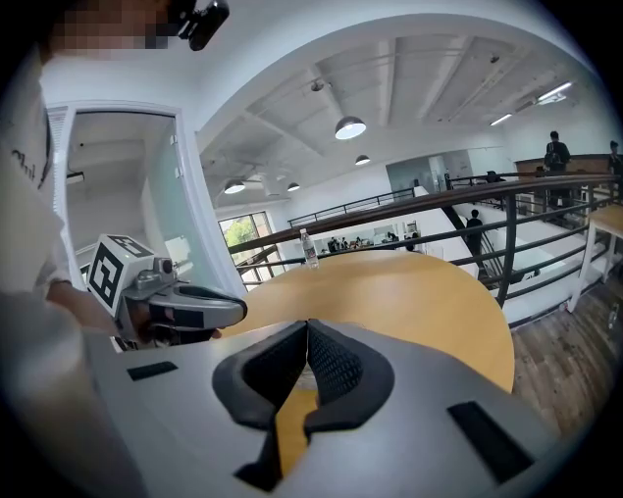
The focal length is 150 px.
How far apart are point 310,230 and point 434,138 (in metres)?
6.698

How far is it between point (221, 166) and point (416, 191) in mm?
6603

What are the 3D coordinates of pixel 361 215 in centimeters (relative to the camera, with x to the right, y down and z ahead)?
(28.0, -18.9, 79.4)

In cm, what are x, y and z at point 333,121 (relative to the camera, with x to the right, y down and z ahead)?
(64.0, -377.6, 352.6)

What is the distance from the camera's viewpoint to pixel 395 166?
192.46 inches

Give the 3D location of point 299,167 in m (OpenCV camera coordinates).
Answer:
(-0.488, -3.388, 5.647)

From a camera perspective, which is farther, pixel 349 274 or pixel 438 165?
pixel 438 165

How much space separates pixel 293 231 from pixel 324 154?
5.649 m

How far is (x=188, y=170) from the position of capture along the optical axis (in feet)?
3.055

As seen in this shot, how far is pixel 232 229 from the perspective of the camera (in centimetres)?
499.7

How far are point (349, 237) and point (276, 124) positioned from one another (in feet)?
15.302

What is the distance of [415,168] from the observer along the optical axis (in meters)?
4.617

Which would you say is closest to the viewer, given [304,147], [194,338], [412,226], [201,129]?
[194,338]

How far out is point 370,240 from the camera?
5.911 meters

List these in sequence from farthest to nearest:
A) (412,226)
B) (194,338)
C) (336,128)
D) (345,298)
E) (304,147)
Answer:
(412,226) > (304,147) > (336,128) > (345,298) > (194,338)

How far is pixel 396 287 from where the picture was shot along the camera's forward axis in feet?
1.471

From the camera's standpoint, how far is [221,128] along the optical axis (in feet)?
3.575

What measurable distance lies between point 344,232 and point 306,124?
13.234 ft

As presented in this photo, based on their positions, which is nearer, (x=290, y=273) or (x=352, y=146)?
(x=290, y=273)

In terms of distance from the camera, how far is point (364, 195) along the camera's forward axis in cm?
556.8

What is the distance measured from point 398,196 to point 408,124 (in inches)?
112.99

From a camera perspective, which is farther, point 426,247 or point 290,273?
point 426,247

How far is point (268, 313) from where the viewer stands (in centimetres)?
54.1
